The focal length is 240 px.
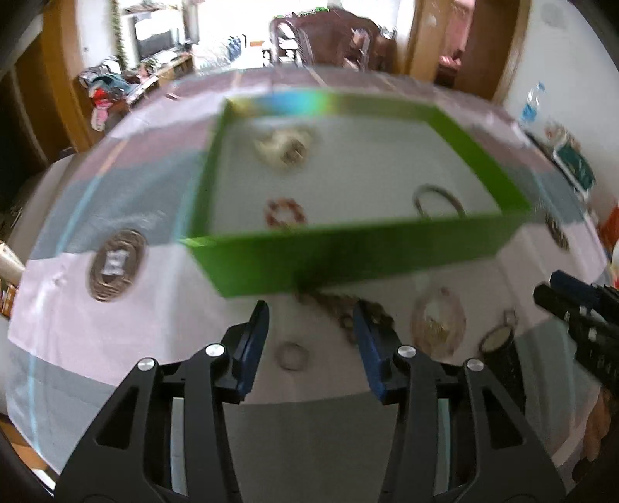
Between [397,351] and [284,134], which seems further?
[284,134]

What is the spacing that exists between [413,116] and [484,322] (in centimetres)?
26.9

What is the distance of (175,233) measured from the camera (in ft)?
0.656

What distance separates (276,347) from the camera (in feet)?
0.493

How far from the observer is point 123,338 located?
138 mm

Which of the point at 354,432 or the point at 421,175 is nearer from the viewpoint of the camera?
the point at 354,432

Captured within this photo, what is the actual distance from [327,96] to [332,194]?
0.406 feet

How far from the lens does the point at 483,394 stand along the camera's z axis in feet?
0.162

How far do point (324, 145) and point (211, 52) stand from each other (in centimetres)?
486.9

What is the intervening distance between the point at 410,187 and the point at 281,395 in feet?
0.791

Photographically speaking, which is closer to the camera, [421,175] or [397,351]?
[397,351]

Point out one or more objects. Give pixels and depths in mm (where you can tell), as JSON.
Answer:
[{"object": "dark chain", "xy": [344, 310]}, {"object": "thin bangle", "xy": [439, 201]}, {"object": "small ring", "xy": [293, 356]}, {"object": "green box", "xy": [348, 255], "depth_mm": 141}, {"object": "pale necklace", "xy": [437, 325]}, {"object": "coiled necklace", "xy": [116, 265]}]

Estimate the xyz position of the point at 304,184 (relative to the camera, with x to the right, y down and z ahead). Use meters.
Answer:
(-0.006, -0.063, 0.240)

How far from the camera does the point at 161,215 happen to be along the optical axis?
212 millimetres

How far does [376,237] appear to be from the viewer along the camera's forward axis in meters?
0.128

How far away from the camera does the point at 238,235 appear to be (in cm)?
11.1

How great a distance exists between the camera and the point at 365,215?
22.0 centimetres

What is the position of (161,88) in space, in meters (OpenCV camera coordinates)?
(-0.437, -0.460, 0.480)
